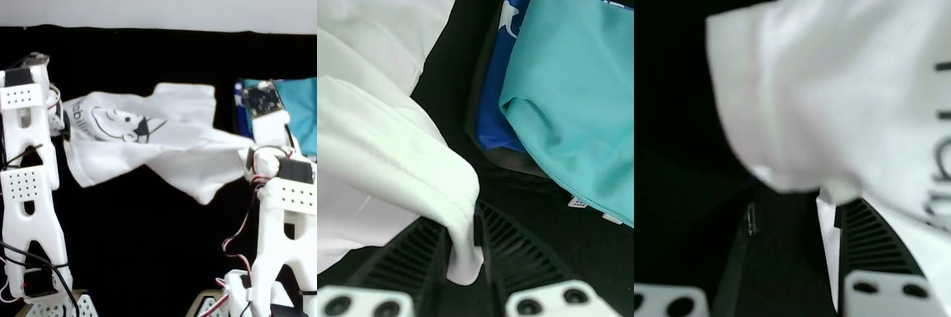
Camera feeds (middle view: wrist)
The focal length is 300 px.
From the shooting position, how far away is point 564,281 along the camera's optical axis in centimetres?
8.2

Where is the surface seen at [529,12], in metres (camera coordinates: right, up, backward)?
(0.036, 0.097, -0.198)

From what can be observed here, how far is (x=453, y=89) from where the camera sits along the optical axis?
0.767ft

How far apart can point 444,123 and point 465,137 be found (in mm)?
19

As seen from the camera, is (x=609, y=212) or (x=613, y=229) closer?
(x=609, y=212)

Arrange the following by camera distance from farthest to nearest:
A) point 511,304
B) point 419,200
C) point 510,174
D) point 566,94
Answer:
point 510,174 → point 566,94 → point 419,200 → point 511,304

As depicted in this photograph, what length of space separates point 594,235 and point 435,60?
0.626 feet

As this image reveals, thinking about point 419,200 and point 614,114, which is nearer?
point 419,200

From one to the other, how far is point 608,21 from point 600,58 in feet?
0.102

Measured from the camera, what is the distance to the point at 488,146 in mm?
203

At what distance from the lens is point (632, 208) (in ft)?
0.630

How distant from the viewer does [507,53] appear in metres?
0.209

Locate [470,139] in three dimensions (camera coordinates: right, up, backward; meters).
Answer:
(-0.004, 0.015, -0.233)

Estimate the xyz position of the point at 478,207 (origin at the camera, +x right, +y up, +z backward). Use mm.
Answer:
(1, -21, -127)

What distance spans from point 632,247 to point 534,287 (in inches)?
8.48

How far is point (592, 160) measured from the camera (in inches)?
7.66

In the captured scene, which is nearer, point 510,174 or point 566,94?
point 566,94

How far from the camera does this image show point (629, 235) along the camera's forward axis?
0.256 m

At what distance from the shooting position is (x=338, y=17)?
20.9 cm

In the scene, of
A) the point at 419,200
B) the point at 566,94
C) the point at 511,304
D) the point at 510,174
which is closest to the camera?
the point at 511,304

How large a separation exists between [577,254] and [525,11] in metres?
0.190

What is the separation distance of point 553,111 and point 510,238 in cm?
10.0

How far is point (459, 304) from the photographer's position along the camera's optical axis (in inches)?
8.63
